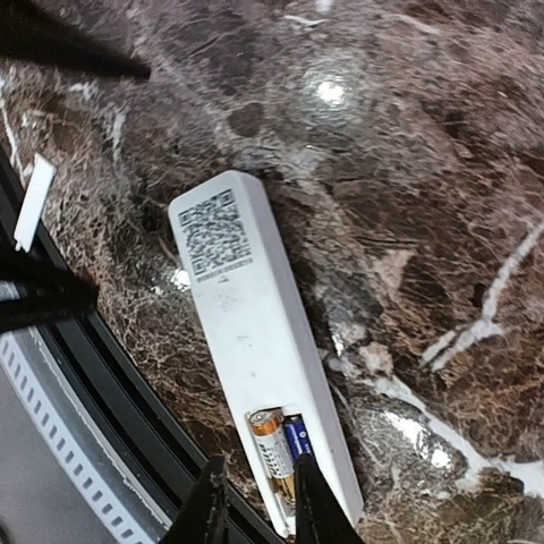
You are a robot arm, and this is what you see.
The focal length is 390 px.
remaining end effector advance to the QR code label: 69 mm
required lateral move for the QR code label: left
the purple cylindrical battery left or right of hand: right
Image up/down needed from the tool axis for the QR code label: up
